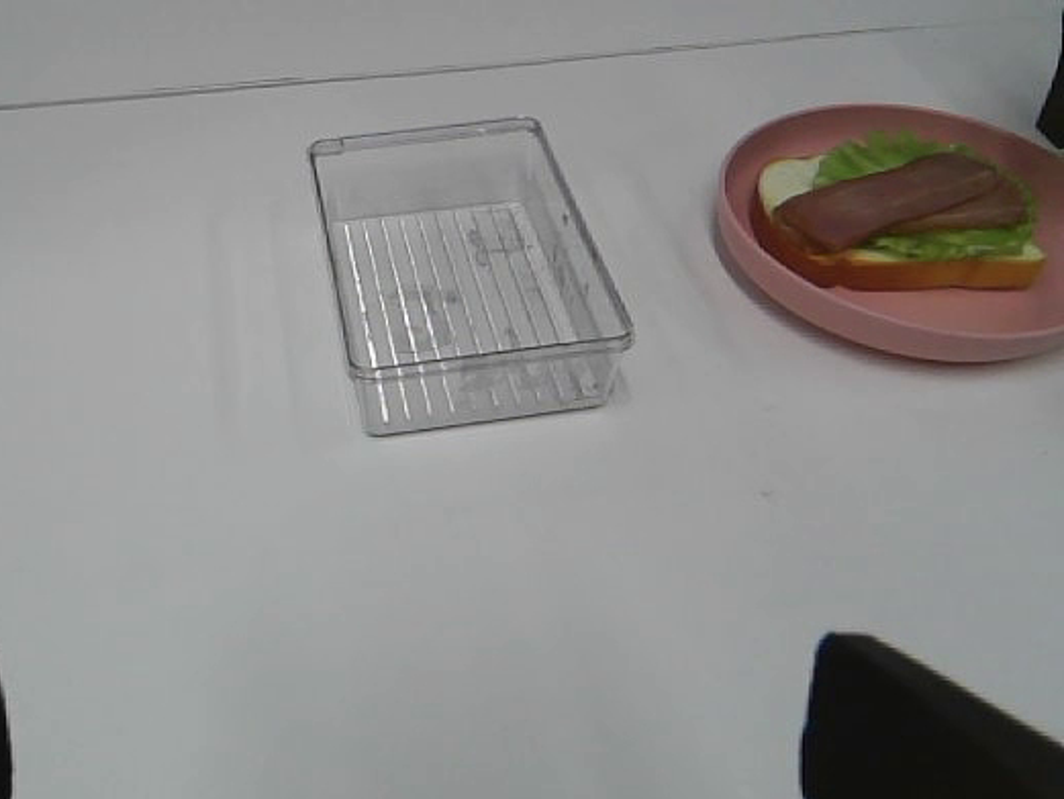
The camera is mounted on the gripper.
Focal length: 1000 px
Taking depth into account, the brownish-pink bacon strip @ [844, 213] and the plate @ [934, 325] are 7.4 cm apart.
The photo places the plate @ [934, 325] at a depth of 52.5 cm.
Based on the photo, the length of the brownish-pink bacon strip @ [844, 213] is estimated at 11.4 cm.
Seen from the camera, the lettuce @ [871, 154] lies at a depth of 58.6 cm.
